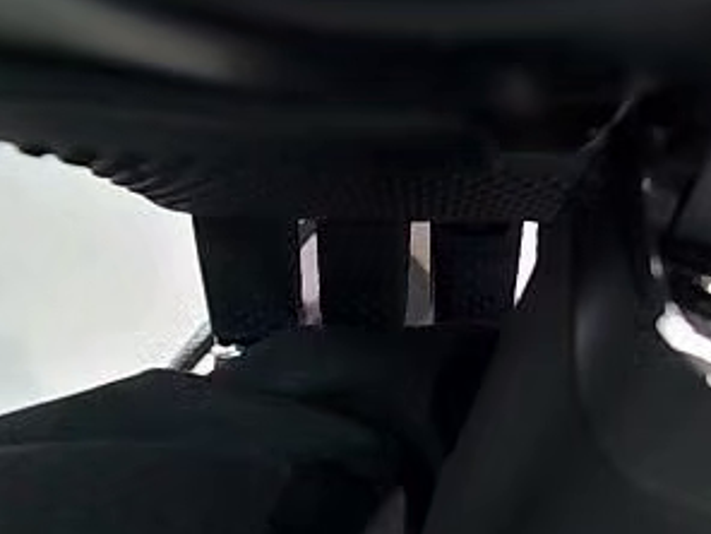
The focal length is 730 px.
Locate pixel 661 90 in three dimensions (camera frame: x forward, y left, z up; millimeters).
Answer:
(63, -27, 15)

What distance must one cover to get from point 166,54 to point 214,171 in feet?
0.08

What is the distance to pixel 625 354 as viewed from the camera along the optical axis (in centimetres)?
6.0

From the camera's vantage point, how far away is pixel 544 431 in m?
0.07

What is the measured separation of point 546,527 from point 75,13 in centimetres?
6.1

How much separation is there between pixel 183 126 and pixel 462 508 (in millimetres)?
49

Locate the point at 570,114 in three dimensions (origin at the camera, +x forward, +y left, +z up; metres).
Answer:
(0.066, -0.019, 0.014)

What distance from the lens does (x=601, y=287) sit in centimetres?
6.4

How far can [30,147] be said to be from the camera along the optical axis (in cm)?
7.9

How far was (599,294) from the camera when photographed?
64mm

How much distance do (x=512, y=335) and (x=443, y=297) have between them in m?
0.06

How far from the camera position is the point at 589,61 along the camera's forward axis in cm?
6.0

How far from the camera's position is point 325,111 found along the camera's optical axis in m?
0.07

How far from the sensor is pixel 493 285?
129 mm

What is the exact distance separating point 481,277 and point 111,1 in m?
0.08

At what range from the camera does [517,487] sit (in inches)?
2.82

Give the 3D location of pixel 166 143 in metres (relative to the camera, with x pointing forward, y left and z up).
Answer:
(0.075, 0.018, 0.012)

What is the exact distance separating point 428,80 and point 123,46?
25 millimetres
